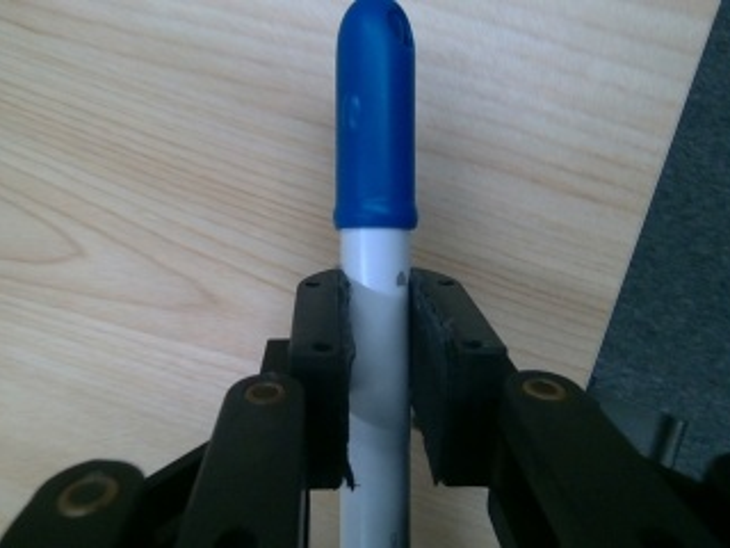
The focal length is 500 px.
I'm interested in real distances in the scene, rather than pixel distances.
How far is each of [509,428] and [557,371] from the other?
7.5 cm

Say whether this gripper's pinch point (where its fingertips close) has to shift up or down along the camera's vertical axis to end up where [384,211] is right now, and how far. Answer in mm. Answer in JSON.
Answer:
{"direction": "up", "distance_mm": 18}

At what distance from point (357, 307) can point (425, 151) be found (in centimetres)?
5.9

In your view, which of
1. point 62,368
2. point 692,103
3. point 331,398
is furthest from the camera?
point 692,103

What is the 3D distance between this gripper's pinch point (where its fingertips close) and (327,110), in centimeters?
5.6

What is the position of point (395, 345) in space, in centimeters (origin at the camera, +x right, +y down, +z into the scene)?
(0.6, 1.3, 9.3)

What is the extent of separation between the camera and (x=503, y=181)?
13.5 centimetres

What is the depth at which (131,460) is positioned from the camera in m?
0.13

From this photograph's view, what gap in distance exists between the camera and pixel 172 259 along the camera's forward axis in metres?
0.13

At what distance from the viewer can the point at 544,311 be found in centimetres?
13.6

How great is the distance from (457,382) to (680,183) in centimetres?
87.1

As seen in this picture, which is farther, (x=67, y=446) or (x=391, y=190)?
(x=67, y=446)

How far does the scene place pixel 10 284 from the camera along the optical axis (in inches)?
5.18

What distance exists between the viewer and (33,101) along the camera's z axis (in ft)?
0.43

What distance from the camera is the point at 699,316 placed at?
792 millimetres

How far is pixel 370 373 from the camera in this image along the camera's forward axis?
0.09m

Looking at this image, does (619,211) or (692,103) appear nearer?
(619,211)

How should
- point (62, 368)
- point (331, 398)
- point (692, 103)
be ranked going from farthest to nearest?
point (692, 103), point (62, 368), point (331, 398)

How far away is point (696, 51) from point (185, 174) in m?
0.14

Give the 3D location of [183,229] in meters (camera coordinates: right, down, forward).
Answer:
(-0.050, -0.012, 0.133)

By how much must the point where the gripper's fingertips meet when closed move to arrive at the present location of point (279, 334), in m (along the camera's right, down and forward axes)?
(-0.025, 0.010, 0.021)

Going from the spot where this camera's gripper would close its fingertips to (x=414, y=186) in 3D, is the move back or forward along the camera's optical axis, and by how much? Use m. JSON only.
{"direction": "back", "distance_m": 0.020}

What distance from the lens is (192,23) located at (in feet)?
0.43

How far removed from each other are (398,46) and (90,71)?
0.308ft

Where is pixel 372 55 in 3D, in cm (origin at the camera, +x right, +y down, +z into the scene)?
(0.1, -3.8, 8.7)

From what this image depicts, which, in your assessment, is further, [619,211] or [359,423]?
[619,211]
